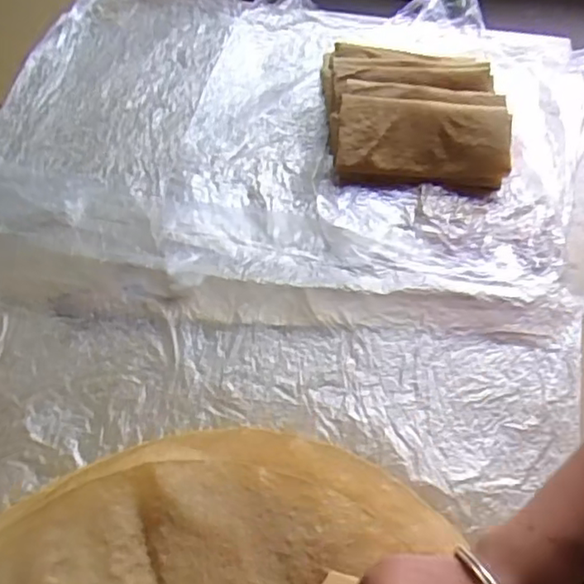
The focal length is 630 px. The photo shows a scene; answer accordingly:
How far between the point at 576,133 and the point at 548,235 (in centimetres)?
24.5

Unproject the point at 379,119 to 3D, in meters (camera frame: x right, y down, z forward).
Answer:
(0.132, -0.259, 0.963)

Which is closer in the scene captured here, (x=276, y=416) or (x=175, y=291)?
(x=276, y=416)

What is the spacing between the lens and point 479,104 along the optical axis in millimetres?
1007

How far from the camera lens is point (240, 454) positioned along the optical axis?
1.975ft

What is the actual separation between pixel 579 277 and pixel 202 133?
0.614 meters

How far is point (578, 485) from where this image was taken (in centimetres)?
37.9

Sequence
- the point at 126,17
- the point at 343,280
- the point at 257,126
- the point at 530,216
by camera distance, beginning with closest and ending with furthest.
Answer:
the point at 343,280 → the point at 530,216 → the point at 257,126 → the point at 126,17

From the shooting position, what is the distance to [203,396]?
0.725m

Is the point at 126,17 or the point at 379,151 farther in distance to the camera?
the point at 126,17

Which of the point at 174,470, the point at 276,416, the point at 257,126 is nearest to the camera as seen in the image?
the point at 174,470

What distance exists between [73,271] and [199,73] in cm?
51.4

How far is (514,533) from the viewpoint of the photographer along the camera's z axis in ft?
1.257

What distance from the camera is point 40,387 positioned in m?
0.732

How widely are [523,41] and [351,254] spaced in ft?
2.206

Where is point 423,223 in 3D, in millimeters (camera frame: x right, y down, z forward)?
(190, -98, 910)

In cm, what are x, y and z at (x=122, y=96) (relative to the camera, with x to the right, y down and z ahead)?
(-29.4, -34.0, 112.5)

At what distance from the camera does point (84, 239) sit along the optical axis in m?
0.872

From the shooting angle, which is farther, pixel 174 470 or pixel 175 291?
pixel 175 291

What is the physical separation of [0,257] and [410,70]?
2.313ft

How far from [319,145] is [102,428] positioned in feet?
1.863

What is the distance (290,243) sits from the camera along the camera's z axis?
2.862ft

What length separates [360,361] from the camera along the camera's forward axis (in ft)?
2.498
